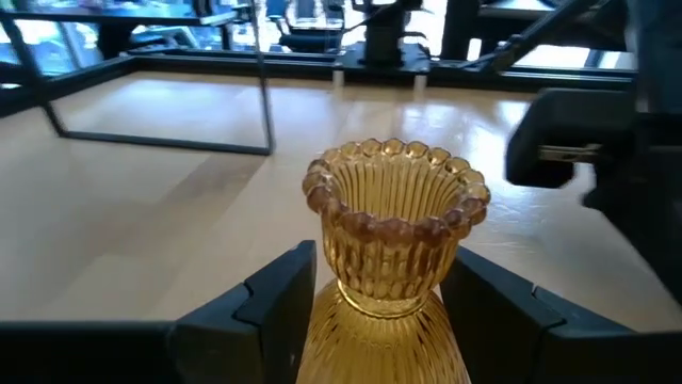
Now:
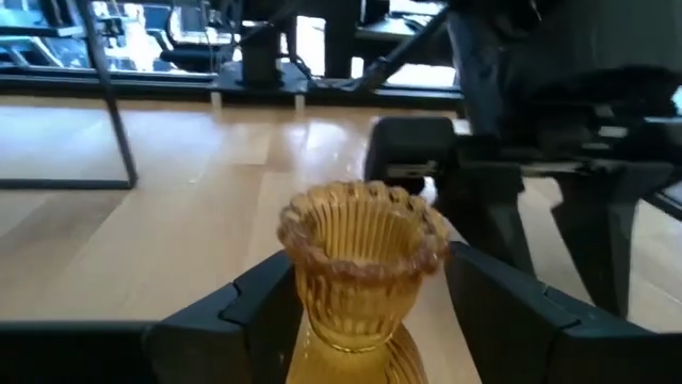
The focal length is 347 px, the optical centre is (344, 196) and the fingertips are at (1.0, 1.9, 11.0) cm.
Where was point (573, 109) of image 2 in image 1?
out of view
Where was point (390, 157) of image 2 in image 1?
[550, 137]
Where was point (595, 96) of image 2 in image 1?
out of view
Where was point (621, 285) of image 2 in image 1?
out of view
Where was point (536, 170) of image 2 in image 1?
out of view
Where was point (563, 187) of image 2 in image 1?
out of view
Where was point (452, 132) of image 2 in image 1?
[633, 110]
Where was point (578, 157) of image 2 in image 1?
out of view
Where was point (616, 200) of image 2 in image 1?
out of view
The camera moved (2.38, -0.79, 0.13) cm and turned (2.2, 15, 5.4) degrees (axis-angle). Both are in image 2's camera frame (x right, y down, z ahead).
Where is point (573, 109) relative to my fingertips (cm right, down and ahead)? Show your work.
In image 1: out of view, so can't triangulate
Depth ≈ 17.9 cm
Right of the camera ≈ 12.0 cm
Down from the camera ≈ -4.5 cm
From the fingertips = (right, down, depth) - fingertips = (12.0, -4.5, 17.9) - (1.0, 1.9, 11.0) = (11.0, -6.4, 6.9) cm
Is that point where the fingertips would close? no
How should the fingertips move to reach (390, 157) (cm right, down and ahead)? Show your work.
In image 1: (550, 137)
Lens distortion: small
Corrected for the turn = (550, 137) rotated by (-2.2, -15, -5.4) degrees = (436, 143)
Parallax in x = 436 - 390 = 46 px
Pixels from centre = 436 - 344 = 92 px
Depth = (focal length · move right - pixels from centre · move ahead) / parallax = (347 · 2.38 - 92 · 0.13) / 46 = (825.86 - 11.96) / 46 = 813.9 / 46 = 17.7 cm
Right of the camera = (x - centre x) · depth / focal length = (390 - 344) · 17.7 / 347 = 2.3 cm
Down from the camera = (y - centre y) · depth / focal length = (157 - 196) · 17.7 / 347 = -2.0 cm
From the fingertips = (right, down, depth) - fingertips = (2.3, -2.0, 17.7) - (1.0, 1.9, 11.0) = (1.3, -3.9, 6.7) cm
Is that point where the fingertips would close? no
